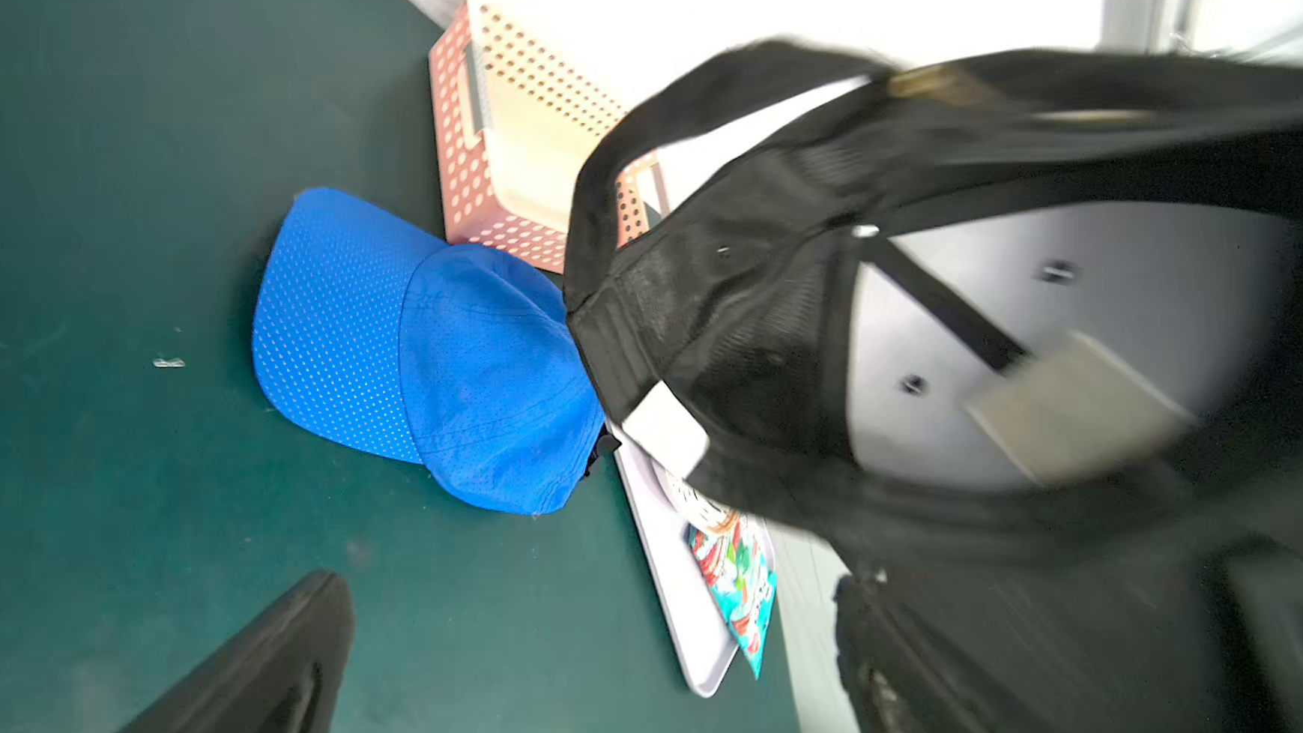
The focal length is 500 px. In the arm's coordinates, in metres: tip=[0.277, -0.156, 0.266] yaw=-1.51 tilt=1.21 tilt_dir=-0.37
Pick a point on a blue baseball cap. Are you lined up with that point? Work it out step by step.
Blue baseball cap: at (416, 356)
Spot straight below the gripper: (195, 627)
Gap right in the image ~ 0.063 m
Gap up in the image ~ 0.144 m
Image right, in the arm's axes = (cos(yaw), sin(yaw)) = (cos(-1.51), sin(-1.51)) = (0.061, -0.998)
Image up, in the arm's axes = (-sin(yaw), cos(yaw)) = (0.998, 0.061)
Move = gap right * image right + gap up * image up = 0.063 * (0.061, -0.998) + 0.144 * (0.998, 0.061) = (0.148, -0.054) m
Target = tip + move = (0.277, -0.156) + (0.148, -0.054) = (0.425, -0.210) m
Length of the move = sqrt(0.148**2 + (-0.054)**2) = 0.158 m
Lined up (within 0.02 m)? 0.158 >= 0.02, so no
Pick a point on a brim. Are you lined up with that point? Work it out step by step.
Brim: at (346, 259)
Spot straight below the gripper: (195, 627)
Gap right in the image ~ 0.006 m
Gap up in the image ~ 0.188 m
Image right, in the arm's axes = (cos(yaw), sin(yaw)) = (cos(-1.51), sin(-1.51)) = (0.061, -0.998)
Image up, in the arm's axes = (-sin(yaw), cos(yaw)) = (0.998, 0.061)
Move = gap right * image right + gap up * image up = 0.006 * (0.061, -0.998) + 0.188 * (0.998, 0.061) = (0.188, 0.005) m
Target = tip + move = (0.277, -0.156) + (0.188, 0.005) = (0.465, -0.151) m
Length of the move = sqrt(0.188**2 + 0.005**2) = 0.188 m
Lined up (within 0.02 m)? 0.188 >= 0.02, so no
